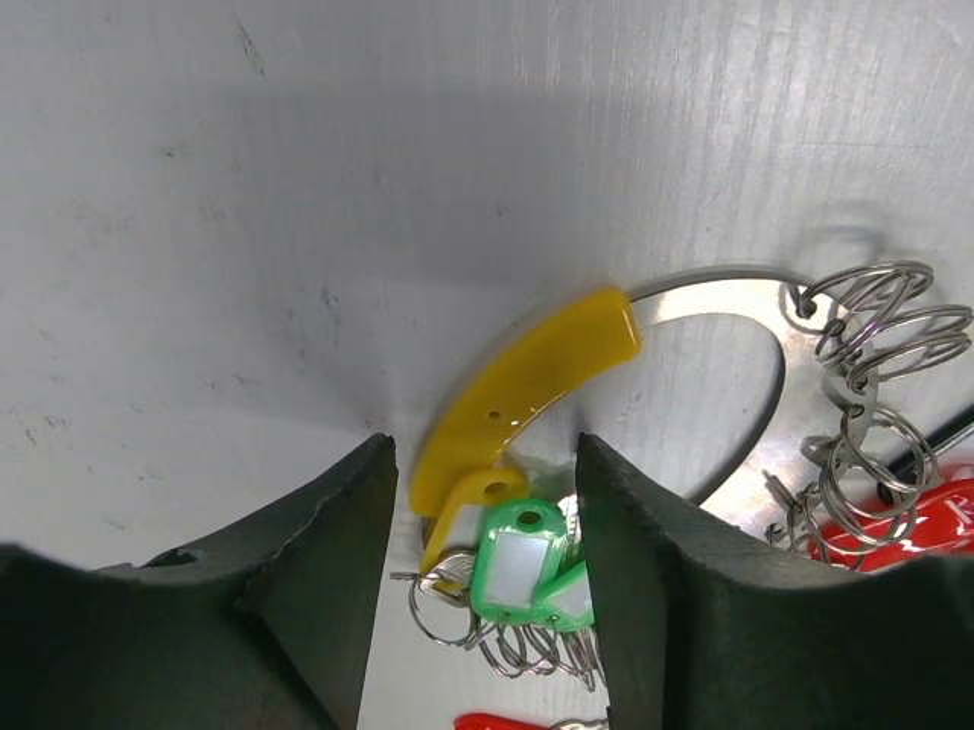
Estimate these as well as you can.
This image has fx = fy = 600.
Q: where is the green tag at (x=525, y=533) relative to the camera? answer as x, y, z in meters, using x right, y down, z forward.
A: [0.010, 0.043, 0.157]
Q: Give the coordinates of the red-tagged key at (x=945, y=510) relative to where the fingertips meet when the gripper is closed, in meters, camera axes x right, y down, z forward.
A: [0.114, 0.017, -0.003]
